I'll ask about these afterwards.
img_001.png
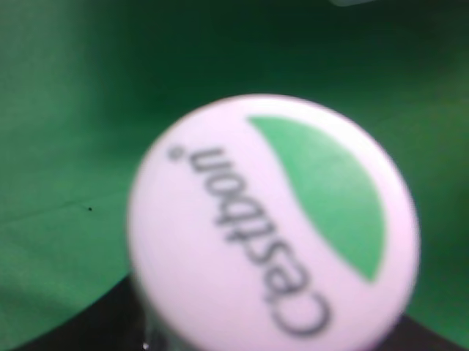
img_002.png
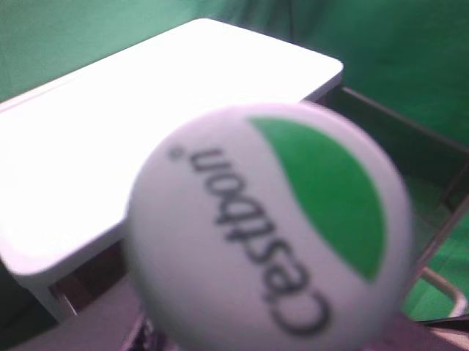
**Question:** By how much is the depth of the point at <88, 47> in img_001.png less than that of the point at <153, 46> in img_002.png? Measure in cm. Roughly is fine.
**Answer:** 7 cm

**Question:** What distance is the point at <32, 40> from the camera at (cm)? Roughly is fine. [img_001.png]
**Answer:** about 43 cm

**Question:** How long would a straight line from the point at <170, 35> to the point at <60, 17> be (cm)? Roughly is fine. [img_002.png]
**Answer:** about 15 cm

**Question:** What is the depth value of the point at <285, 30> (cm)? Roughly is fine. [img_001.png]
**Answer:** about 43 cm

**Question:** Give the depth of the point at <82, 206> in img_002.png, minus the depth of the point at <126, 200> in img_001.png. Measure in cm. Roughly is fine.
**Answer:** -8 cm

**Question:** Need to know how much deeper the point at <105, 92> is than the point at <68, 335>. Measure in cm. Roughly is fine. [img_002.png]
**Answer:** about 35 cm

